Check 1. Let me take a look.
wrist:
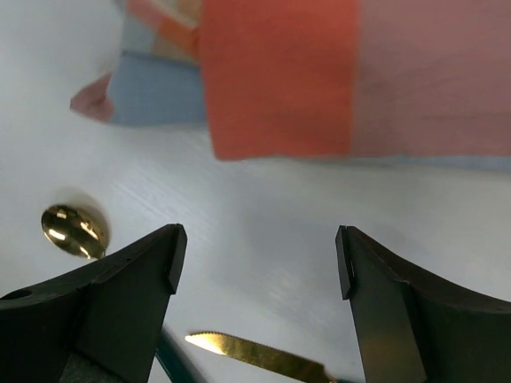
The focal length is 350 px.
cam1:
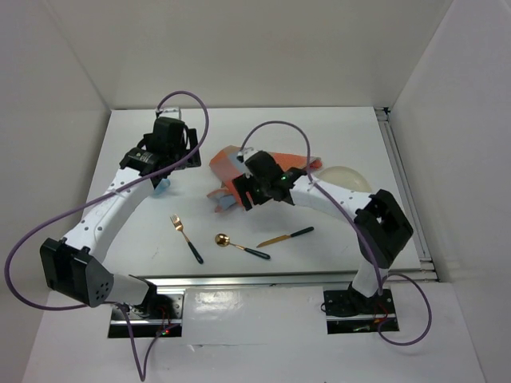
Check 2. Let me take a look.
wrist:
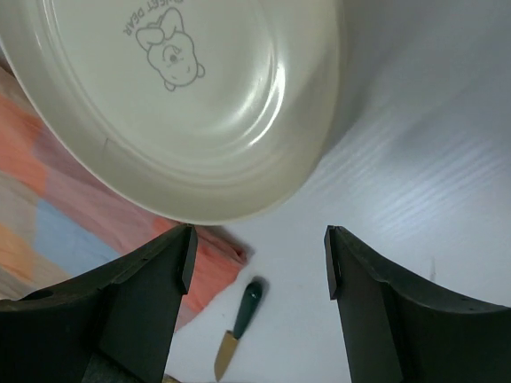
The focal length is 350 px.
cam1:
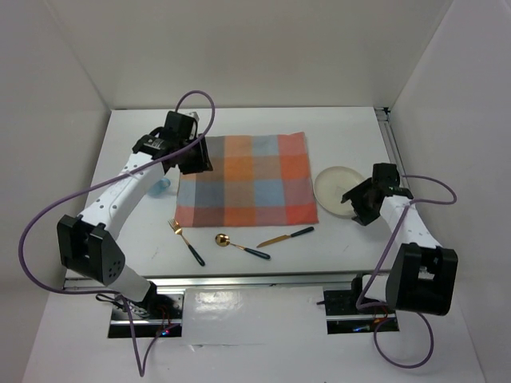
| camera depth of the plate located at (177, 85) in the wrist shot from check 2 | 195 millimetres |
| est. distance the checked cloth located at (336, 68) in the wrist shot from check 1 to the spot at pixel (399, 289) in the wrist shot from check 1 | 119 millimetres |
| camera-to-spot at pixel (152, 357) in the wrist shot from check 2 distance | 108 millimetres |
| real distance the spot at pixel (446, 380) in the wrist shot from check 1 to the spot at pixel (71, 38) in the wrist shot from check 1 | 260 millimetres |
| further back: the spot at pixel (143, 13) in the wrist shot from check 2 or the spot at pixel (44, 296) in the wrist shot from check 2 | the spot at pixel (143, 13) in the wrist shot from check 2 |
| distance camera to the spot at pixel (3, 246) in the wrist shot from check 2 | 413 millimetres |
